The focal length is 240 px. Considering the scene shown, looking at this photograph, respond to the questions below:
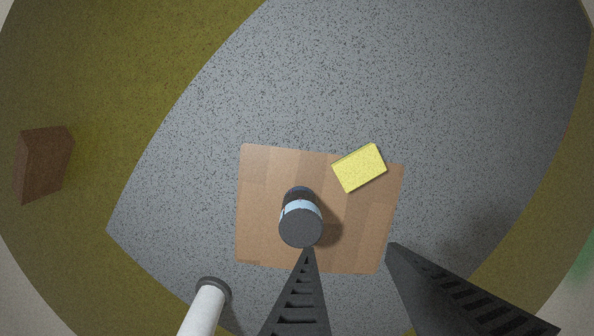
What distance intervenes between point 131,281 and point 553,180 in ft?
13.497

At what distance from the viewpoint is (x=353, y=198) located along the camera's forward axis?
0.448 metres

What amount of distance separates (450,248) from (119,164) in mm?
1835

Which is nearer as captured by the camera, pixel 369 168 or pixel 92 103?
pixel 369 168

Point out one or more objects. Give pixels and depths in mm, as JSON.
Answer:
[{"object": "sponge", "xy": [358, 166], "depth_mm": 405}, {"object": "can", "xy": [300, 218], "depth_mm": 326}]

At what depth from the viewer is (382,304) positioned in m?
0.509

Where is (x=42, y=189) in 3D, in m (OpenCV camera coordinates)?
(-2.062, 0.173, 1.100)

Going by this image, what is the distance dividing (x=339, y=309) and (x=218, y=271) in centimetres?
30.9

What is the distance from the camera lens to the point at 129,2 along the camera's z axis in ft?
3.552

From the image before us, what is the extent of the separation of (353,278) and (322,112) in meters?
0.369

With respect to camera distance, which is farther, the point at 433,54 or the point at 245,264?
the point at 245,264

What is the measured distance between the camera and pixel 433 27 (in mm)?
376

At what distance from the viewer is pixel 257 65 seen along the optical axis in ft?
1.305

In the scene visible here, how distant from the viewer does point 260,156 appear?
1.416 feet

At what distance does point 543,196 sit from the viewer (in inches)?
54.61

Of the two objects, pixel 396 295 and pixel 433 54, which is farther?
pixel 396 295

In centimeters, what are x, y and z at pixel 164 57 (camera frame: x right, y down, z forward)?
(-81.8, -68.4, 118.5)

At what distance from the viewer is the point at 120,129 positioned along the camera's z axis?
1.272 meters
